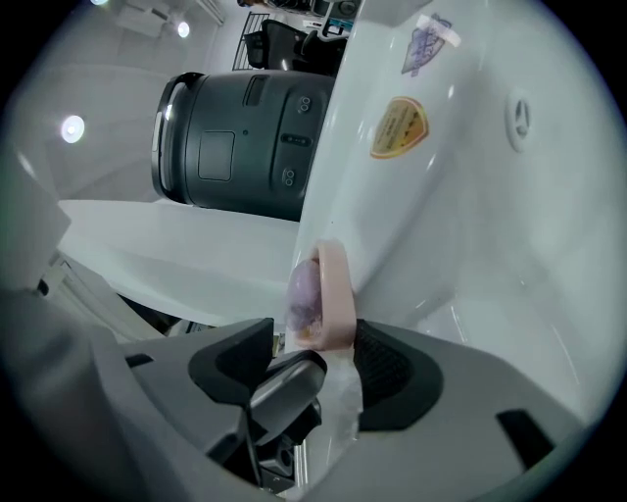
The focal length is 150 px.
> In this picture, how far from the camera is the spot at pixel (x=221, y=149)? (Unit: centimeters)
36.9 cm
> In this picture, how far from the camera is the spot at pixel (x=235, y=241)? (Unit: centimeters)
33.3 cm
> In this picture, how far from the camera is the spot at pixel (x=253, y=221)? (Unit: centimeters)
41.2 cm
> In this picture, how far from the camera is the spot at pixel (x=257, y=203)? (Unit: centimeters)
47.0 cm
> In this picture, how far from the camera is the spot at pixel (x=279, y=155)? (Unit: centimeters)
40.0 cm
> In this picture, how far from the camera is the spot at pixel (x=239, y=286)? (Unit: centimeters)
28.1 cm
